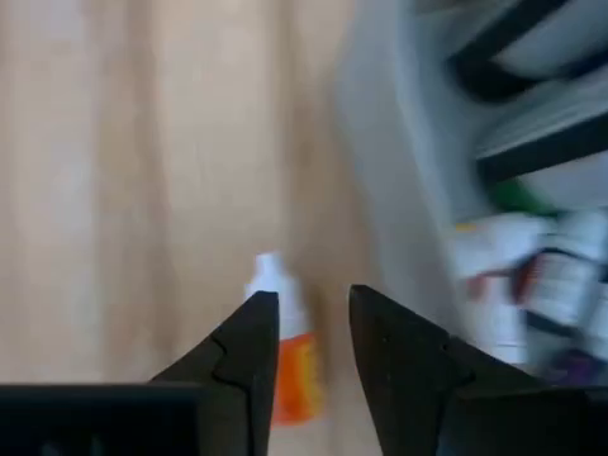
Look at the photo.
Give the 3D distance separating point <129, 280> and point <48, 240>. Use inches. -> Best guess: 1.1 inches.
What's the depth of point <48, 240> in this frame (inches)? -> Approximately 4.8 inches.
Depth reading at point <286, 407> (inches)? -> It's roughly 5.0 inches from the lens.
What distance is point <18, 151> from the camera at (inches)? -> 4.8 inches from the camera.
